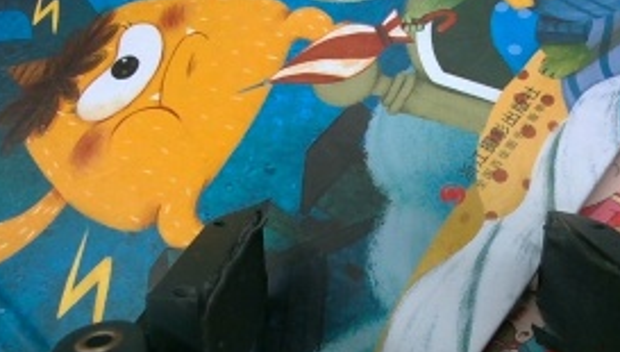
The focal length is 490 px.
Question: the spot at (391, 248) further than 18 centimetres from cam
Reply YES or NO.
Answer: NO.

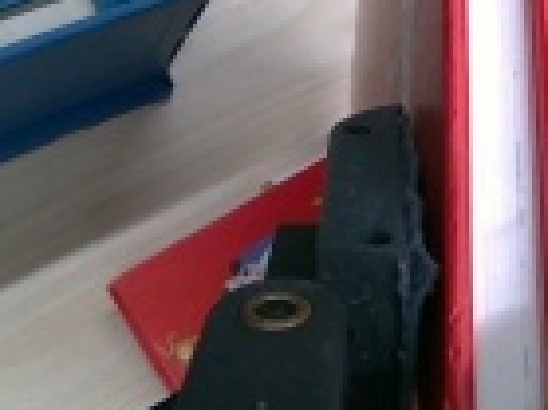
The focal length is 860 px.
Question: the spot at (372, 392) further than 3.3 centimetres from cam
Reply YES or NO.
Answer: YES.

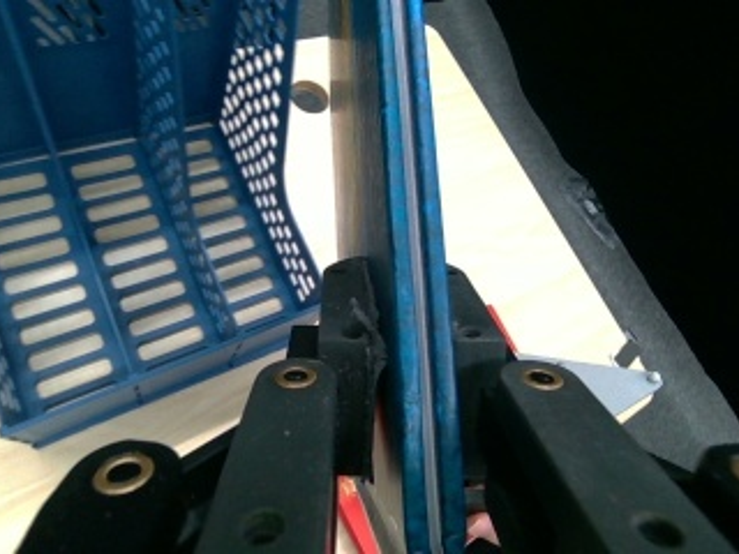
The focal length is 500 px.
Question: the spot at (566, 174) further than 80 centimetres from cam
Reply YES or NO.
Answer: YES.

